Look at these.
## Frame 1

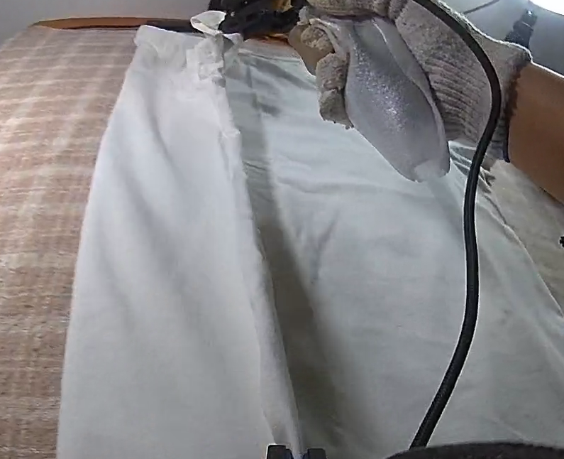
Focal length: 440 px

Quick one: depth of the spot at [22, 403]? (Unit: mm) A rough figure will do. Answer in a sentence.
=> The z-distance from the camera to the spot at [22, 403] is 137mm.
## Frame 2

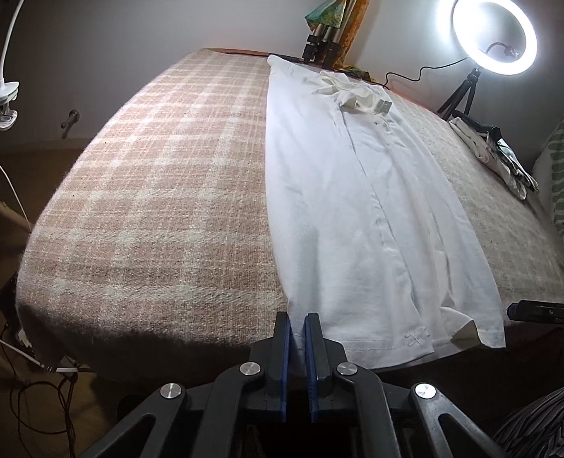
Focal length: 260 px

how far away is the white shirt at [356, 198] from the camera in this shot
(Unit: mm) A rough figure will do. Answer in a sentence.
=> Judging by eye, the white shirt at [356, 198] is 207mm from the camera.
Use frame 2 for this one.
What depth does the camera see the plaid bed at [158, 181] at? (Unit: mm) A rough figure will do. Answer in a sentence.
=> Seen from the camera, the plaid bed at [158, 181] lies at a depth of 181mm.
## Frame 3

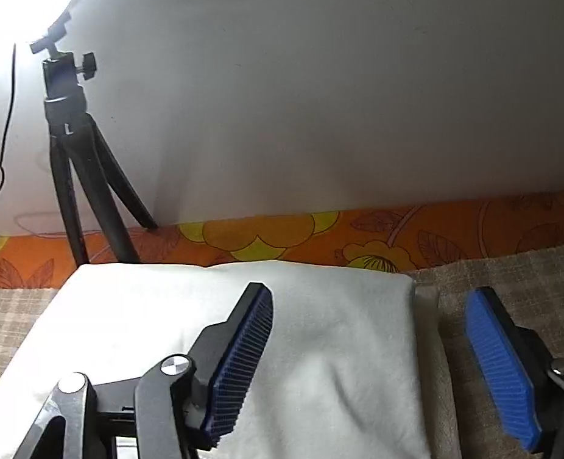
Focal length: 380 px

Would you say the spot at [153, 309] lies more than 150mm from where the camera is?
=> yes
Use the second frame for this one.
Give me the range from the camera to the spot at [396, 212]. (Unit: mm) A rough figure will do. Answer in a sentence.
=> The z-distance from the camera to the spot at [396, 212] is 210mm.
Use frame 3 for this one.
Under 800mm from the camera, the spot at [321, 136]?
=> yes
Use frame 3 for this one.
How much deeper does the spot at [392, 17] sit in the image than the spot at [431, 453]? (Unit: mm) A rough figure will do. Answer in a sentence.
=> The offset in depth of the spot at [392, 17] relative to the spot at [431, 453] is 114mm.
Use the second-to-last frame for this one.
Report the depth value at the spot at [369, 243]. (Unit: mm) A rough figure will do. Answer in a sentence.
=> The spot at [369, 243] appears at a camera distance of 179mm.
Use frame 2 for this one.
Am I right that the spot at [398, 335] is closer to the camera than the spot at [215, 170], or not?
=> yes
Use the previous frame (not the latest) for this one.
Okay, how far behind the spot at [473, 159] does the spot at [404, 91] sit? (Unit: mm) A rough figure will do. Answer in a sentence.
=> The offset in depth of the spot at [404, 91] relative to the spot at [473, 159] is 158mm.
